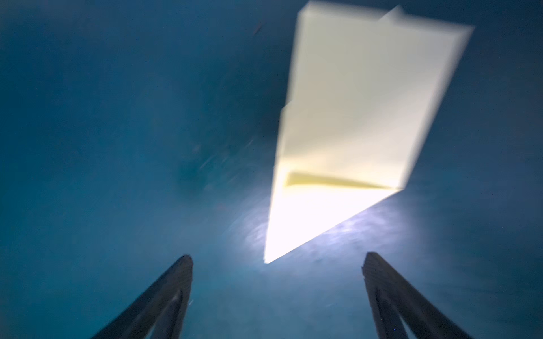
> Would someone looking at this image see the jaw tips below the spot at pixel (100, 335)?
No.
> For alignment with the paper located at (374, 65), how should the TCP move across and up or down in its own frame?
It's 8.1 centimeters to the right and 8.1 centimeters up in the gripper's frame.
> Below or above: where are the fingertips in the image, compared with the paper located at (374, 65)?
The fingertips appear below the paper located at (374, 65) in the image.
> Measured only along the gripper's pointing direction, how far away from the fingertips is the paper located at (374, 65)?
Around 9.9 centimeters to go.
